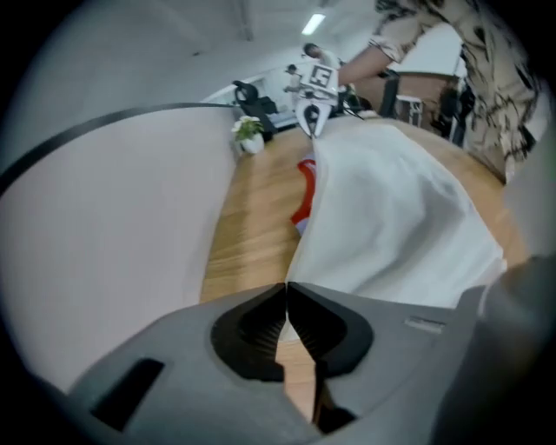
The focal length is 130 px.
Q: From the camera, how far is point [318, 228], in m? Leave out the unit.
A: 0.152
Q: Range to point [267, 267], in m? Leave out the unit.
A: 0.152
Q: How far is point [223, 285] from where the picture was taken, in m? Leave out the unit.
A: 0.148
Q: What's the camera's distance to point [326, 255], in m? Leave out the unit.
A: 0.138
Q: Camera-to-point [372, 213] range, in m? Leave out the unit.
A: 0.146
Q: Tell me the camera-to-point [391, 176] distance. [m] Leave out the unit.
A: 0.177
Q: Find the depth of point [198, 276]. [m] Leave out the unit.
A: 0.161
